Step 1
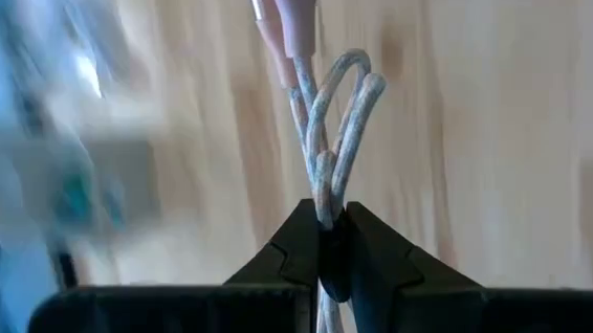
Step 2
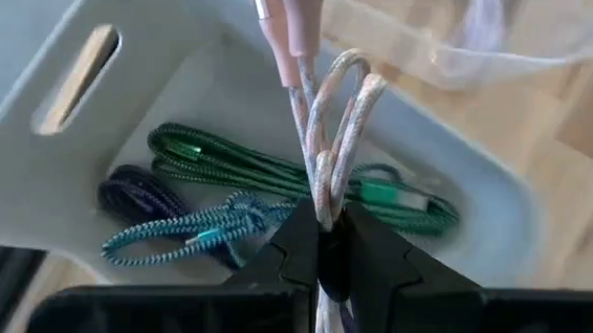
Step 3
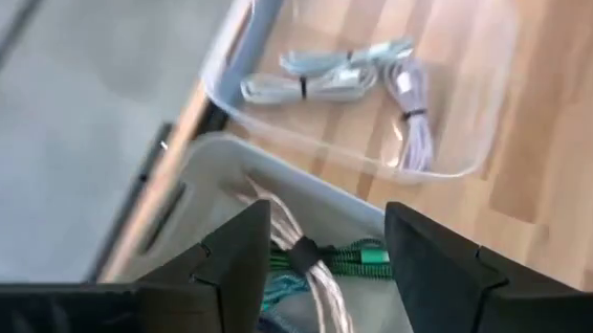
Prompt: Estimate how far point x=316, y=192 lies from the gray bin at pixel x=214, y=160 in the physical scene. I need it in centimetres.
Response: 7.3 cm

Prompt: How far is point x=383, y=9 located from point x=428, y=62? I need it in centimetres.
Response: Approximately 6.6 cm.

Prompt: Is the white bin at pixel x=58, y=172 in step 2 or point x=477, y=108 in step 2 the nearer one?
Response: the white bin at pixel x=58, y=172 in step 2

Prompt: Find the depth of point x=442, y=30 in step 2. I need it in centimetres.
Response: About 19.5 cm.

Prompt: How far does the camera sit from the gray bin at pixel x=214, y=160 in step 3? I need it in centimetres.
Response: The depth is 22.7 cm.

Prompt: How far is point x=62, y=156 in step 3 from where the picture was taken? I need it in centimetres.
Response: Approximately 94.9 cm.

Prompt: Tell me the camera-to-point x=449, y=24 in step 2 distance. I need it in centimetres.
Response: About 19.5 cm from the camera.

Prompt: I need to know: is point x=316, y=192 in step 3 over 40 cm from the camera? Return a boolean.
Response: False

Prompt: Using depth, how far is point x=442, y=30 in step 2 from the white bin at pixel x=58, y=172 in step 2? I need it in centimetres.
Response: Close to 21.5 cm.

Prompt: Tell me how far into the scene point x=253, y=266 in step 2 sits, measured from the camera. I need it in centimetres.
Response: Point x=253, y=266 in step 2 sits about 6.6 cm away.

